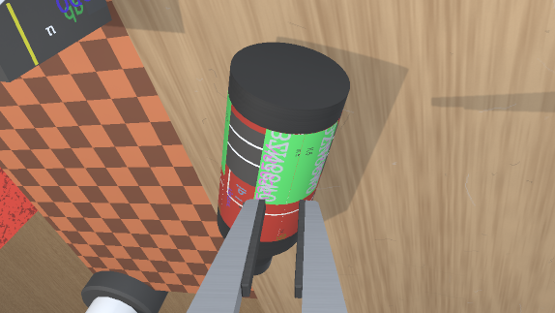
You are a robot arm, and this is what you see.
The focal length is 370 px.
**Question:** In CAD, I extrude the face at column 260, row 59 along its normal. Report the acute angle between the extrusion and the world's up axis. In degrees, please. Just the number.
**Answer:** 90

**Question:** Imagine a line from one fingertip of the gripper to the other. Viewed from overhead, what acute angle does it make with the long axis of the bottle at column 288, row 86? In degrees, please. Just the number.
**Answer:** 79

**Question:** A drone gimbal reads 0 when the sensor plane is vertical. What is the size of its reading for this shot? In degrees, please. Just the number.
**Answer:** 46

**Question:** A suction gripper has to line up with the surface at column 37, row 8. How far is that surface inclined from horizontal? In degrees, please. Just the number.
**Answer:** 90

